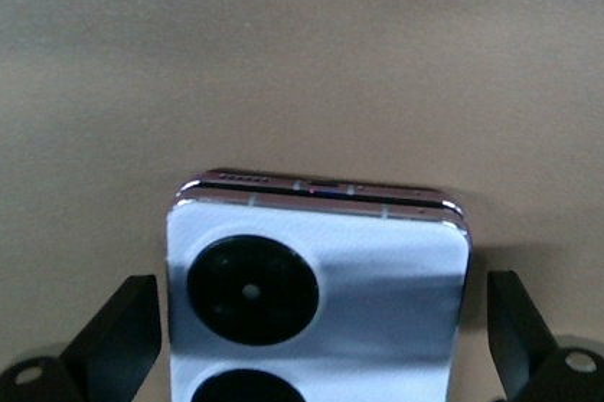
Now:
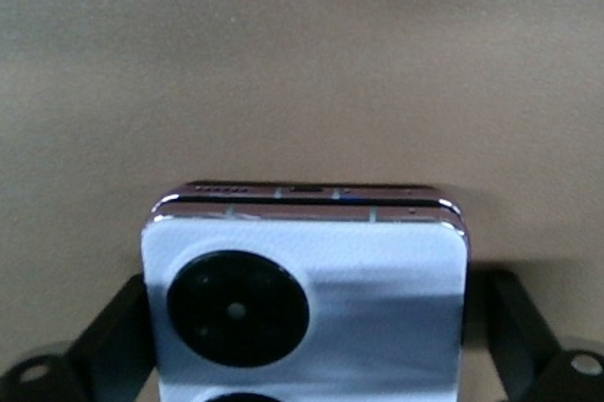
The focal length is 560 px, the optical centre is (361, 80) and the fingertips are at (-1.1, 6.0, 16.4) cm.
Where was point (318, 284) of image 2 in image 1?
[329, 271]
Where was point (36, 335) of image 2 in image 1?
[59, 320]
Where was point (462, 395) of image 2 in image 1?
[453, 370]
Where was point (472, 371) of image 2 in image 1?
[465, 349]
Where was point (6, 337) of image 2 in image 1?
[33, 322]
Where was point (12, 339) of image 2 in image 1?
[38, 324]
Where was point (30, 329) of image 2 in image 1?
[55, 315]
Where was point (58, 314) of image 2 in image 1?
[81, 301]
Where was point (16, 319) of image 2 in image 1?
[43, 305]
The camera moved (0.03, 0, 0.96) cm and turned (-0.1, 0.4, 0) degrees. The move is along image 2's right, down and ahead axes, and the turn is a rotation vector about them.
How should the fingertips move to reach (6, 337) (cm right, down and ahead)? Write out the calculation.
Match in image 1: (33, 322)
Lens distortion: small
Corrected for the turn = (33, 322) rotated by (0.1, -0.4, 0) degrees = (28, 322)
Parallax in x = 28 - 6 = 22 px
Pixels from centre = 28 - 361 = -333 px
Depth = (focal length * move right - pixels from centre * move ahead) / parallax = (560 * 0.03 - (-333) * 0.96) / 22 = (16.8 - (-319.68)) / 22 = 336.48 / 22 = 15.3 cm
Right of the camera = (x - centre x) * depth / focal length = (6 - 361) * 15.3 / 560 = -9.7 cm
Down from the camera = (y - centre y) * depth / focal length = (337 - 80) * 15.3 / 560 = 7.0 cm
Offset = (right, down, depth) - fingertips = (-9.7, 7.0, 15.3) - (-1.1, 6.0, 16.4) = (-8.6, 1.0, -1.1) cm
Would the fingertips close on that exact spot? no
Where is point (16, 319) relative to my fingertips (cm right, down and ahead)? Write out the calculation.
Match in image 1: (43, 305)
Lens distortion: small
Corrected for the turn = (43, 305) rotated by (0.1, -0.4, 0) degrees = (38, 305)
Parallax in x = 38 - 16 = 22 px
Pixels from centre = 38 - 361 = -323 px
Depth = (focal length * move right - pixels from centre * move ahead) / parallax = (560 * 0.03 - (-323) * 0.96) / 22 = (16.8 - (-310.08)) / 22 = 326.88 / 22 = 14.9 cm
Right of the camera: about -9.3 cm
Down from the camera: about 6.5 cm
Offset = (right, down, depth) - fingertips = (-9.3, 6.5, 14.9) - (-1.1, 6.0, 16.4) = (-8.2, 0.5, -1.5) cm
Would the fingertips close on that exact spot? no
